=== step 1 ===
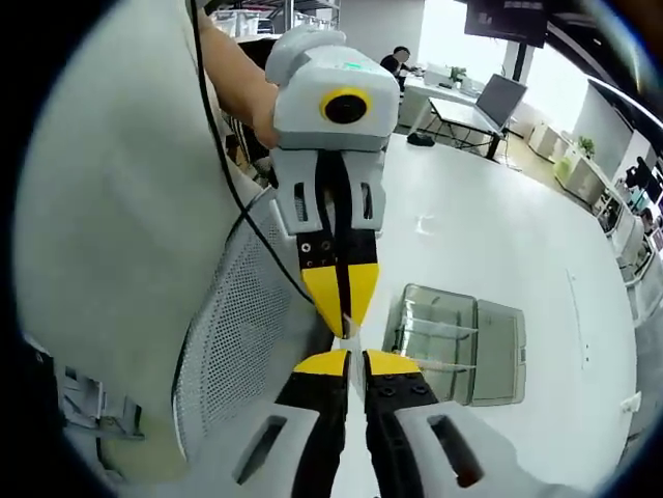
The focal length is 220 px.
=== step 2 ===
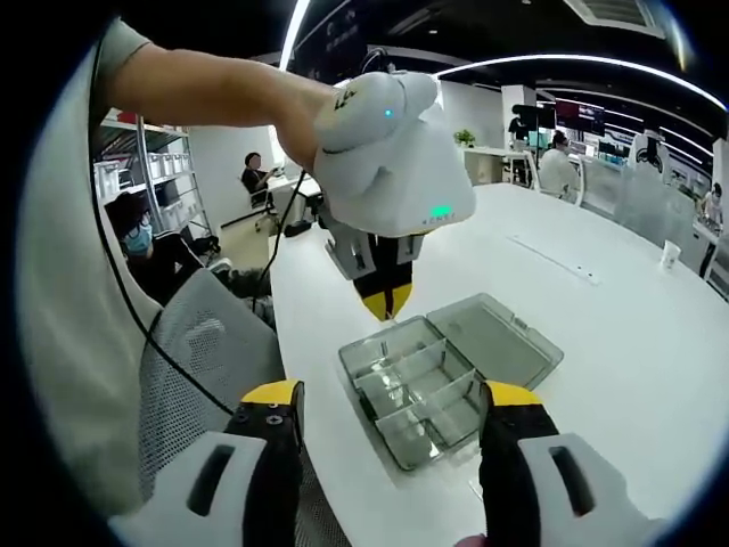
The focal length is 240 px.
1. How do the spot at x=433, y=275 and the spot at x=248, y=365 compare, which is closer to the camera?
The spot at x=248, y=365 is closer to the camera.
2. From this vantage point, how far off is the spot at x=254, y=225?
The spot at x=254, y=225 sits about 3741 mm away.
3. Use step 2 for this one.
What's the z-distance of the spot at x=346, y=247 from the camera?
170 mm.
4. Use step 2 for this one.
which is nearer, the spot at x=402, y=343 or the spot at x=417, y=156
Should be the spot at x=417, y=156.
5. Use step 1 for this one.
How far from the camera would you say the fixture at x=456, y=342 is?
The camera is 288 mm from the fixture at x=456, y=342.
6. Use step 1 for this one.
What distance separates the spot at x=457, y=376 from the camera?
Estimated at 253 mm.
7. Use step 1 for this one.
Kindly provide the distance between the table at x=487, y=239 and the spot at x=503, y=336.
My estimate is 230 mm.
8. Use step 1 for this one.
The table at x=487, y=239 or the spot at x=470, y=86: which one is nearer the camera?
The nearer one is the table at x=487, y=239.
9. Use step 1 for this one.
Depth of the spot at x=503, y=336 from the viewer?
About 271 mm from the camera.
